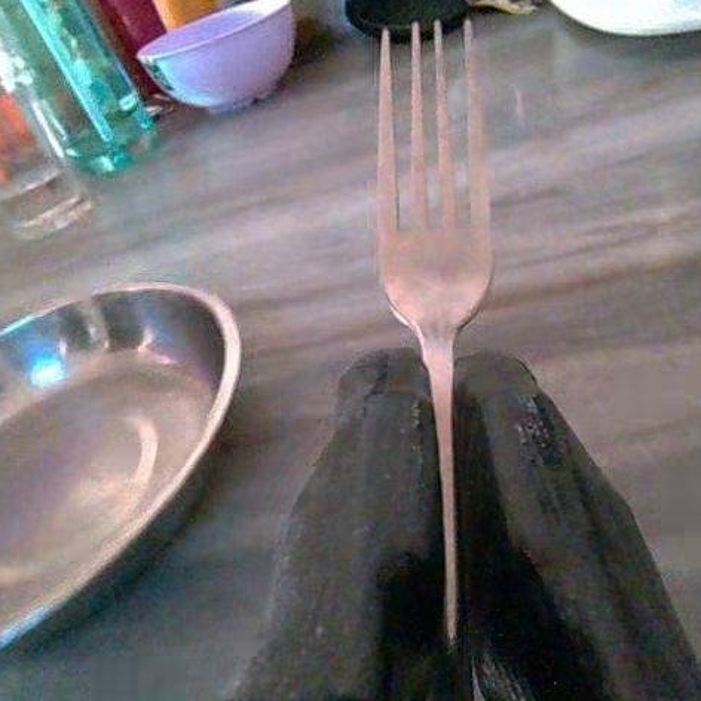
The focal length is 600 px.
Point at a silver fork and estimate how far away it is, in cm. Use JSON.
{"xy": [432, 266], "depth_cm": 11.4}
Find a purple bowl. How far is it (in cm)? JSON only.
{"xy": [222, 61], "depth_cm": 46.1}
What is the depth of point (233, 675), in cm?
13.1
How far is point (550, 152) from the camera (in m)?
0.279
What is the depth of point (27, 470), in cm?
20.4
